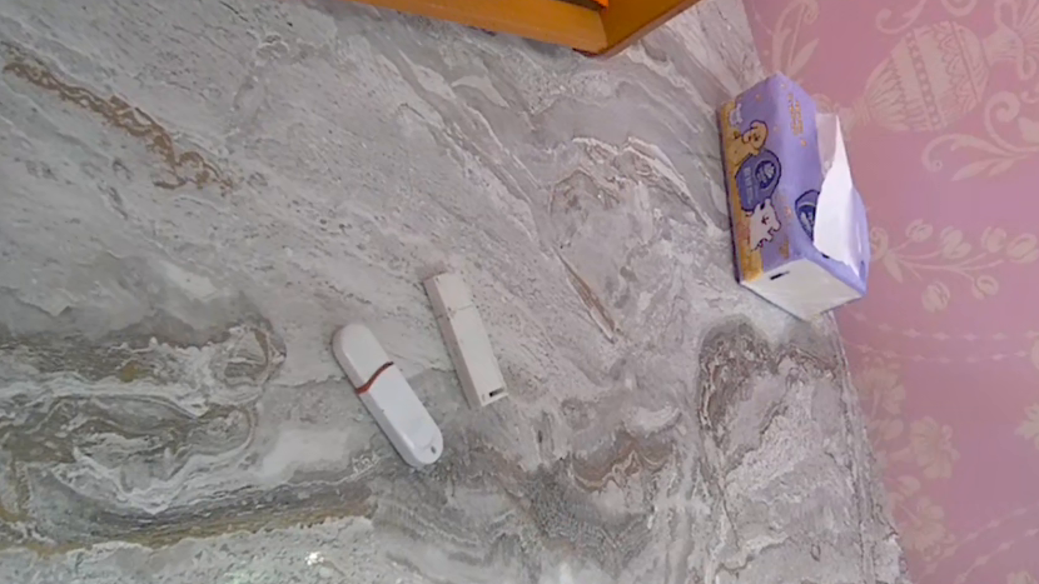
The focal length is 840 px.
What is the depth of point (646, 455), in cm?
44.8
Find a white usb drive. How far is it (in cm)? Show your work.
Pixel: (381, 384)
Opposite edges: (342, 329), (433, 461)
Span in pixels = √((433 - 342)² + (461 - 329)²) = 160 px
Actual span ≈ 5.8 cm
Distance = focal length · actual span / span in pixels = 840 · 5.8 / 160 = 30.4 cm
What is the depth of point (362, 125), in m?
0.353
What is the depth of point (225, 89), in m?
0.306
